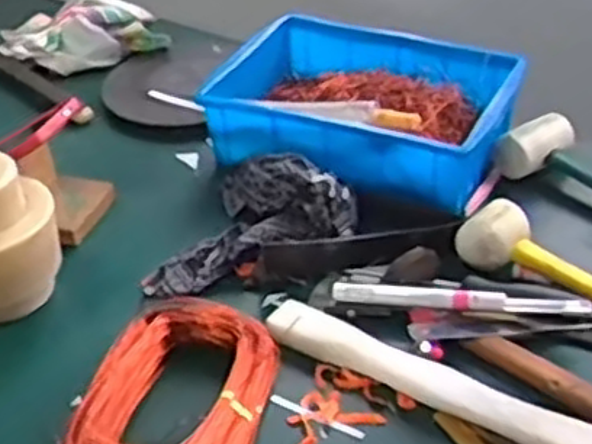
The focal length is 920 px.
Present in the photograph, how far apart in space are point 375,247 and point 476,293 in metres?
0.111

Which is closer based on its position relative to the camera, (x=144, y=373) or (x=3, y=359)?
(x=144, y=373)

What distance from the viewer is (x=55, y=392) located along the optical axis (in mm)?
742

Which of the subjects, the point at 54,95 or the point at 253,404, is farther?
the point at 54,95

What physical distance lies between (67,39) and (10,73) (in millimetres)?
80

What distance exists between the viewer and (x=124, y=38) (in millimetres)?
1204

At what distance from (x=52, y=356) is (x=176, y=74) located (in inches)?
18.11

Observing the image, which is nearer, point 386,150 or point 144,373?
point 144,373

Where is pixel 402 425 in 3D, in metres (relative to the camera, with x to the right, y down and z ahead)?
(0.080, 0.153, 0.681)

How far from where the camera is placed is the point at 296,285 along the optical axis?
806 mm

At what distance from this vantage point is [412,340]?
0.739 m

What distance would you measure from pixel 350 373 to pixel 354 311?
75mm

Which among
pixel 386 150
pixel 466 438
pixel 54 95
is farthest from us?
pixel 54 95

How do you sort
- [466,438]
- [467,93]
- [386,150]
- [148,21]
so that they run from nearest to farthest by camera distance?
[466,438]
[386,150]
[467,93]
[148,21]

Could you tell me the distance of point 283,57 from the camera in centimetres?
109.3

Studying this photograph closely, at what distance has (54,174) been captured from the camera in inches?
36.60

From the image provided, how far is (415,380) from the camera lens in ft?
2.259

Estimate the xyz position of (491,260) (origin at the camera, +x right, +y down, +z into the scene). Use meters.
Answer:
(0.172, 0.034, 0.803)

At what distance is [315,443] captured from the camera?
66.8 cm

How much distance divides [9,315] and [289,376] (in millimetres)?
241

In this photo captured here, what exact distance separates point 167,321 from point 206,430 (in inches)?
4.48

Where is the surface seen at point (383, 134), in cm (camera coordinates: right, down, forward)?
(8.3, -8.3, 86.4)

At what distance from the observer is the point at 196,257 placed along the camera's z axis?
838 millimetres
